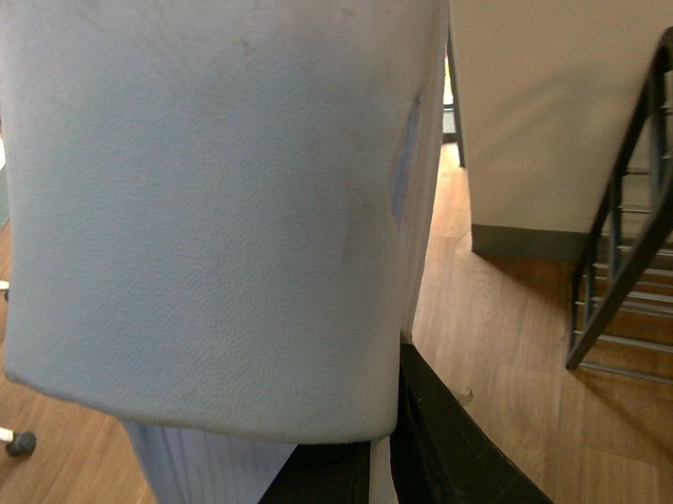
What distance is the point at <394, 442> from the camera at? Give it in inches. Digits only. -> 2.8
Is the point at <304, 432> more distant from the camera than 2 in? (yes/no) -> Yes.
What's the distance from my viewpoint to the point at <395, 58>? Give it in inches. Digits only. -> 2.5
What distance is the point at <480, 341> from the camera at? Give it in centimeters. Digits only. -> 71.8
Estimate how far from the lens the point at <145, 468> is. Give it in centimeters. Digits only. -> 9.2
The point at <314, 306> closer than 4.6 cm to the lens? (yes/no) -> No.
